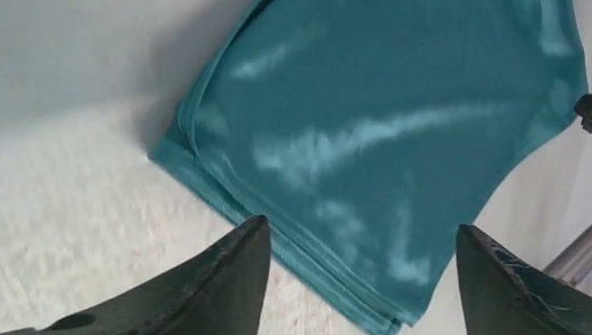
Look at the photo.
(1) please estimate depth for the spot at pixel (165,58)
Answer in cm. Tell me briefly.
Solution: The spot at pixel (165,58) sits about 17.5 cm away.
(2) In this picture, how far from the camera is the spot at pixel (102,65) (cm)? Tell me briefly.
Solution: 16.3 cm or so.
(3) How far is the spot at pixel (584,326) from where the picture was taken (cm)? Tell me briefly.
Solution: 6.8 cm.
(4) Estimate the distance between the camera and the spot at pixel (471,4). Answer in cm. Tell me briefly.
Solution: Maybe 26.3 cm.
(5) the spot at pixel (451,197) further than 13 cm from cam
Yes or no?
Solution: yes
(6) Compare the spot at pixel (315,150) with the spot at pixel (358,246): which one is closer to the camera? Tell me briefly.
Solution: The closer one is the spot at pixel (315,150).
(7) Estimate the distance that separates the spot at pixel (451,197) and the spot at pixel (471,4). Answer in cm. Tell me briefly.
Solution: They're about 12.8 cm apart.
